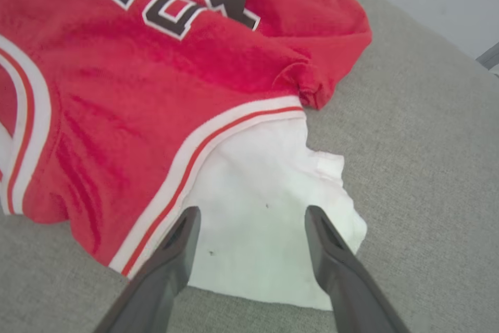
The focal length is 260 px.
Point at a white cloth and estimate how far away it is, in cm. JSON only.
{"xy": [265, 177], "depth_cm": 15.5}
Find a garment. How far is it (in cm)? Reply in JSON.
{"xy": [92, 79], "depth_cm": 14.9}
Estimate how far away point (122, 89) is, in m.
0.150
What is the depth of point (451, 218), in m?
0.201
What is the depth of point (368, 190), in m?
0.189
